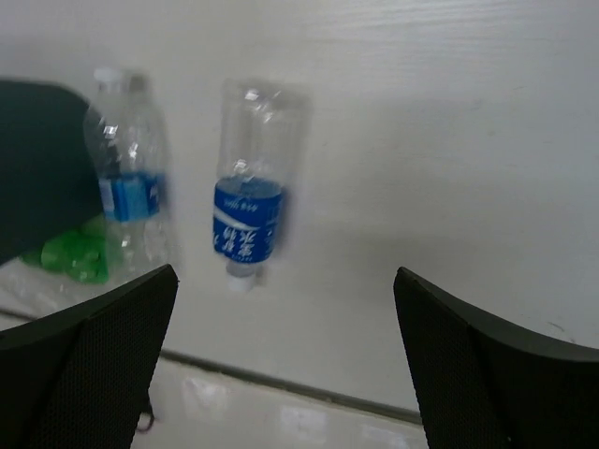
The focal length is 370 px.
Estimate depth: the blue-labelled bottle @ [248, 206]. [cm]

Maybe 33.0 cm.

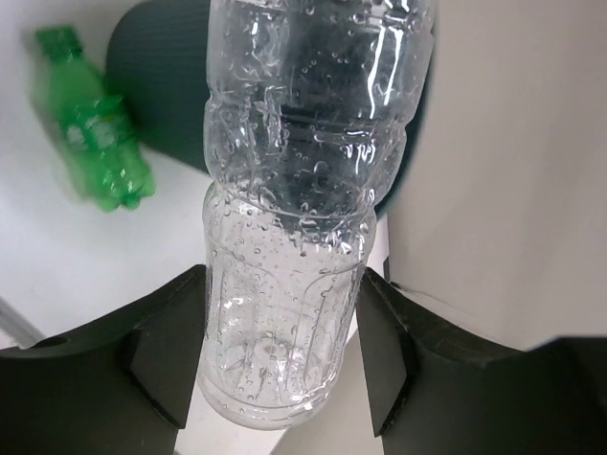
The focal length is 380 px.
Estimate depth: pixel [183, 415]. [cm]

Maybe 11.8 cm.

